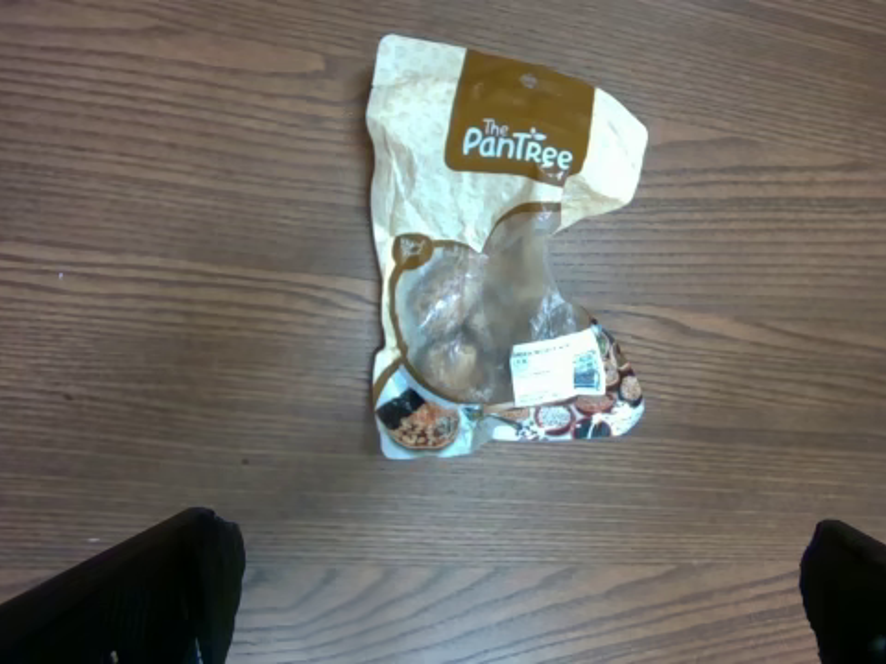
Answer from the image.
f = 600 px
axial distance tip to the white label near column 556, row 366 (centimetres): 19.7
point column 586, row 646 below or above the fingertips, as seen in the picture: below
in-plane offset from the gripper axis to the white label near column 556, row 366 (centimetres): right by 2.1, down by 7.8
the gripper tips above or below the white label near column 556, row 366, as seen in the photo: below
